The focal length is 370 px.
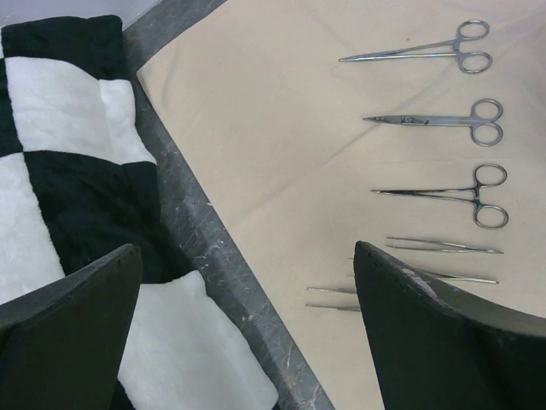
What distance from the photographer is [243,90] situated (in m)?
0.48

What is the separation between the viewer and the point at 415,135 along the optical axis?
0.40m

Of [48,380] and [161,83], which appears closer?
[48,380]

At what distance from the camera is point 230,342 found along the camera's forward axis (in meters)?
0.34

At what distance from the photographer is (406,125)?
408 mm

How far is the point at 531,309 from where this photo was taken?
0.33 meters

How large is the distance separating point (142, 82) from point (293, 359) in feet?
1.37

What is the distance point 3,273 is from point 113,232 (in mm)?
88

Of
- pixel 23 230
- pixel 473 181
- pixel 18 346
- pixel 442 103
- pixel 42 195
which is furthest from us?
pixel 442 103

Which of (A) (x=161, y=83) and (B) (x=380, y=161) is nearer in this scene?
(B) (x=380, y=161)

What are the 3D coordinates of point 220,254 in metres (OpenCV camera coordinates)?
(-0.061, 0.057, 0.422)

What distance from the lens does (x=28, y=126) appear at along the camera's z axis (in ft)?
1.09

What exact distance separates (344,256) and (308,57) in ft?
0.83

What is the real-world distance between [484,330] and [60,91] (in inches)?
17.25

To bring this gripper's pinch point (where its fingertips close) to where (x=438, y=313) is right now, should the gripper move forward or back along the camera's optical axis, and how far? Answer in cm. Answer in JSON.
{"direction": "back", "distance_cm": 6.5}

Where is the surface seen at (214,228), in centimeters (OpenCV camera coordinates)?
(-7.0, 2.8, 43.4)

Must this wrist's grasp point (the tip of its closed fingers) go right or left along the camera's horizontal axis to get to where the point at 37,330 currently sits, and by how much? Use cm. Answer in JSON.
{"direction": "left", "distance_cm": 3.8}

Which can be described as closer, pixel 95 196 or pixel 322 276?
pixel 95 196

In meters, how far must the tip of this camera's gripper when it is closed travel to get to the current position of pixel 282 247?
0.26

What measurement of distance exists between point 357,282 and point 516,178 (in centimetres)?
30.5

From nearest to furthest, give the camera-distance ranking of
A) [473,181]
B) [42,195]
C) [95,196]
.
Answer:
[42,195], [95,196], [473,181]

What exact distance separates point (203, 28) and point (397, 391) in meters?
0.54

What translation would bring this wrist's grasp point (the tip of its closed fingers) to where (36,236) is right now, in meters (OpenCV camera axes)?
(-0.175, 0.005, 0.128)

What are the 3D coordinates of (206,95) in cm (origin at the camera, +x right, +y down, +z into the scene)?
(-8.9, -14.7, 48.8)

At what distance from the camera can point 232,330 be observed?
1.160 ft

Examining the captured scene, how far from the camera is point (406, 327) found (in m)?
0.10

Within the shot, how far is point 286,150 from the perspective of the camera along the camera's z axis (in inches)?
17.17
